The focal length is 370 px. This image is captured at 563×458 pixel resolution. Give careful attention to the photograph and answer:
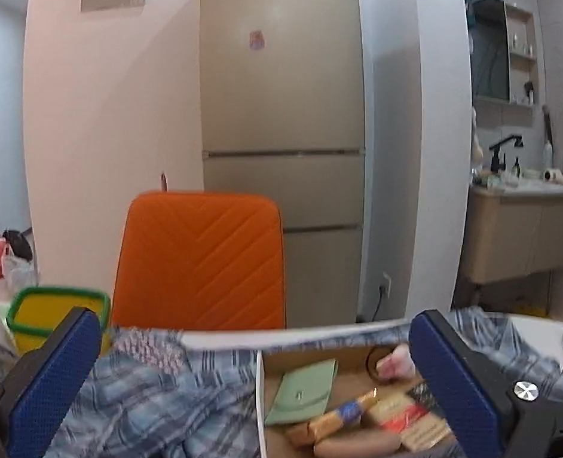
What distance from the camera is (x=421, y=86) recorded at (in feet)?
3.89

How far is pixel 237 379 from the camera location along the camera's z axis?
0.44m

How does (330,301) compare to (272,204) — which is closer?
(272,204)

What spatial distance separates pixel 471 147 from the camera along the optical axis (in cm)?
129.2

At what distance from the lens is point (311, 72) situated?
1.05 m

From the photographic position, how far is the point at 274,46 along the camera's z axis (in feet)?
3.31

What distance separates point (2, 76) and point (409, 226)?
3.48 m

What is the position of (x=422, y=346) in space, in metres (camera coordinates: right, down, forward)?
(0.043, 0.036, 0.103)

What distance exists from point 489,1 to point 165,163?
1.90 meters

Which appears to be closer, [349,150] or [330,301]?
[349,150]

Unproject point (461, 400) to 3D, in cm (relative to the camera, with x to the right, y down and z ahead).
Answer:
(4.5, 4.3, 7.7)

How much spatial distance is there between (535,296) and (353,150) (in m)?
1.75

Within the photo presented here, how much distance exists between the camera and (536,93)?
1675 mm

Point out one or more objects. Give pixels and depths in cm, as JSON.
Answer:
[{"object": "white tabletop", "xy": [547, 332], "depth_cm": 49.7}]

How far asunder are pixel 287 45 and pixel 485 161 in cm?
131.7

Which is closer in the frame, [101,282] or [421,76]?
[421,76]

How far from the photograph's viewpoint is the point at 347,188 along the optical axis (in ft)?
3.81

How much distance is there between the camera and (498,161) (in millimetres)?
1691
